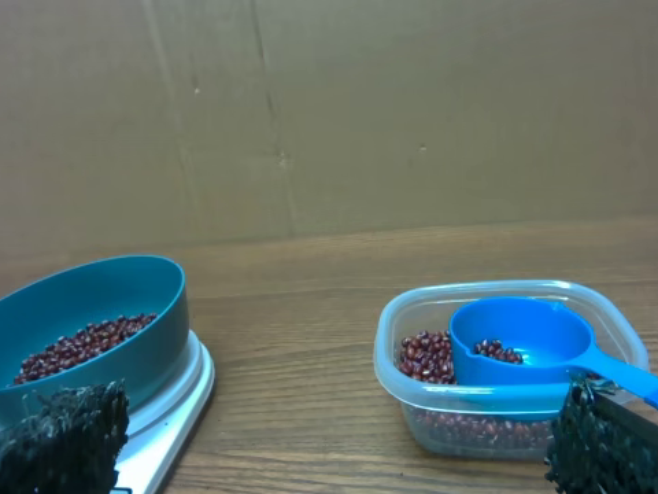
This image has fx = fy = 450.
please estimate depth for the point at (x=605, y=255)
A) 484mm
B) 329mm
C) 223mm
A
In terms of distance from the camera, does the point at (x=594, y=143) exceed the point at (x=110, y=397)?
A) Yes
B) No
A
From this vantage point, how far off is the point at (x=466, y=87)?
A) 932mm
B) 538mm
B
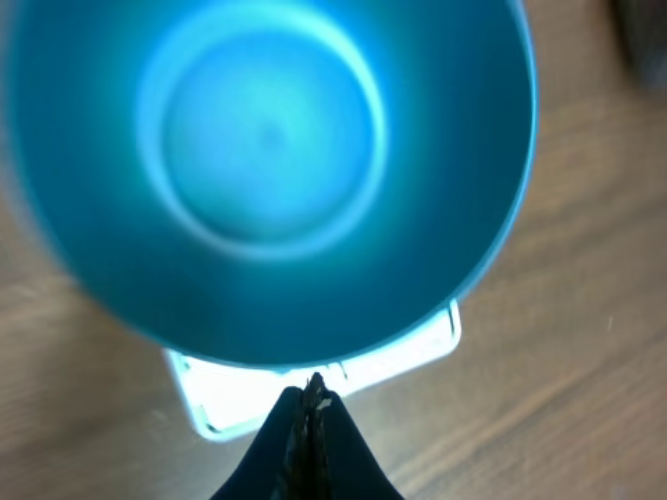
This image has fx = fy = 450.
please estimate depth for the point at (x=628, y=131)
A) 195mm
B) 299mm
B
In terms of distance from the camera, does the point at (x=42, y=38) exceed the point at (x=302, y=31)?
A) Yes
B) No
B
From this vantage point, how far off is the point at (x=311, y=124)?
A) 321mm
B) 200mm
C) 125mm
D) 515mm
B
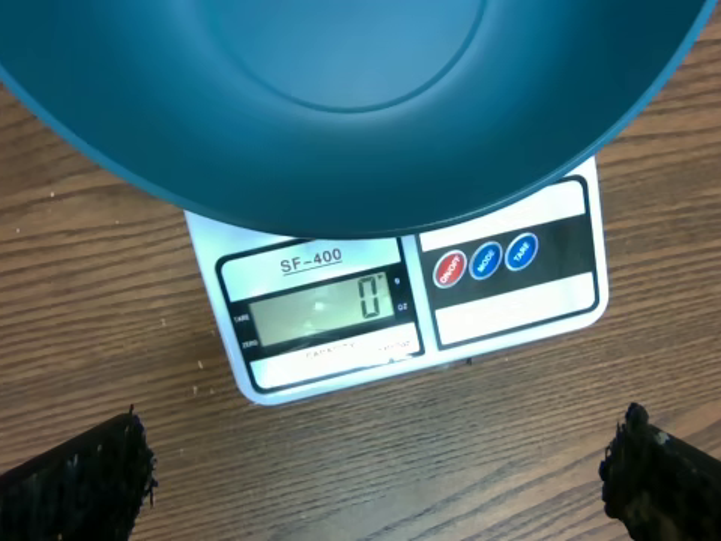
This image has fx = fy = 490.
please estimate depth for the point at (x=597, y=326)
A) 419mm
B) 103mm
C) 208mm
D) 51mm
C
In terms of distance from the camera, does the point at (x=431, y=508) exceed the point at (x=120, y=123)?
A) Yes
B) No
A
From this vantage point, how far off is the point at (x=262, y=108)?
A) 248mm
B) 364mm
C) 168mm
C
